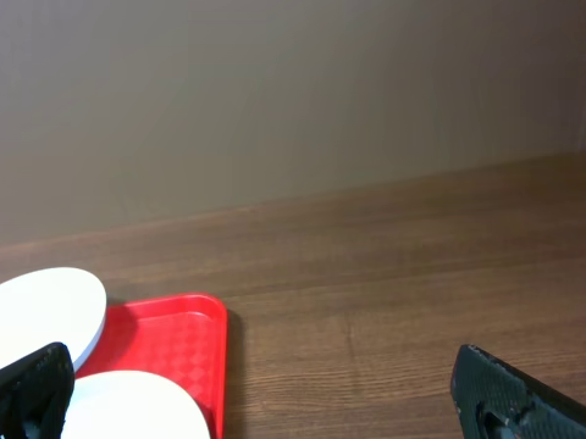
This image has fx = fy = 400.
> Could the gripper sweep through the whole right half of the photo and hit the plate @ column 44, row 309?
no
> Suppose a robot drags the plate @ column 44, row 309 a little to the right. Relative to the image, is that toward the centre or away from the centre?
toward the centre
